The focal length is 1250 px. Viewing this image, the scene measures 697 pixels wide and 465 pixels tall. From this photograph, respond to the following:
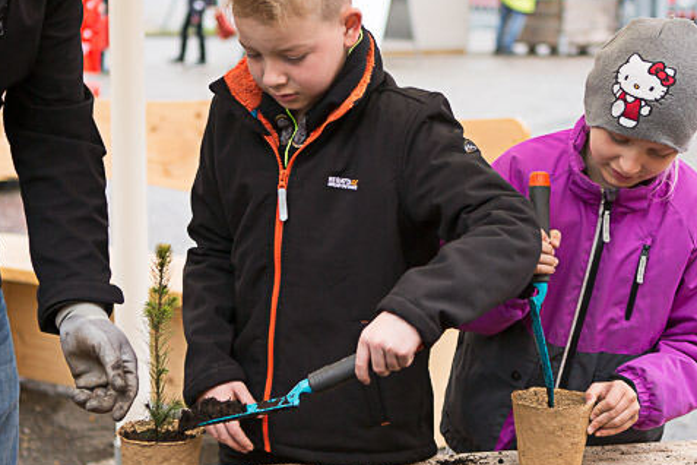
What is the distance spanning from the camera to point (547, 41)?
1585 cm

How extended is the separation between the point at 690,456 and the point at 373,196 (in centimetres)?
69

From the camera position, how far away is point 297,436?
2023 millimetres

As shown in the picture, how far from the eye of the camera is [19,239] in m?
4.61

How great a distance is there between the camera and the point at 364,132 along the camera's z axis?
198cm

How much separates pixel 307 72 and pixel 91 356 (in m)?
0.54

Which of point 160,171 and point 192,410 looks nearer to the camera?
point 192,410

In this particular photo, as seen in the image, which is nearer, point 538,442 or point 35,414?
point 538,442

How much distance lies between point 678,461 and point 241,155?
87 centimetres

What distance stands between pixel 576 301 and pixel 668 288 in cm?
16

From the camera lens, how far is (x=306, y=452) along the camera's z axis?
79.3 inches

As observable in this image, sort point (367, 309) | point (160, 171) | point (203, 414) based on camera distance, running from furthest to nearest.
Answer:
1. point (160, 171)
2. point (367, 309)
3. point (203, 414)

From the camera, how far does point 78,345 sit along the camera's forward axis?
1905 millimetres

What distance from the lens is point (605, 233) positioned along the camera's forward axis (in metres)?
2.16

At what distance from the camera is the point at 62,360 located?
3978mm

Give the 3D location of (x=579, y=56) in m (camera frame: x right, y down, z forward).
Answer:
(2.97, -2.27, 16.05)

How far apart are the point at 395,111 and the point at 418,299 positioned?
43 centimetres

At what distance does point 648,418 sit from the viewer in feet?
6.56

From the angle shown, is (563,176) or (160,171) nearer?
(563,176)

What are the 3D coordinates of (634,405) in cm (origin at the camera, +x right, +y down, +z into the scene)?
(45, 27, 195)

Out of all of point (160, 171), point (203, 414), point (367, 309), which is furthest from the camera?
point (160, 171)

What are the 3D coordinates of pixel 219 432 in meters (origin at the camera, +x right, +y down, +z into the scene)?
(-0.20, 0.32, 1.98)

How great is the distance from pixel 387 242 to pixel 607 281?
432mm
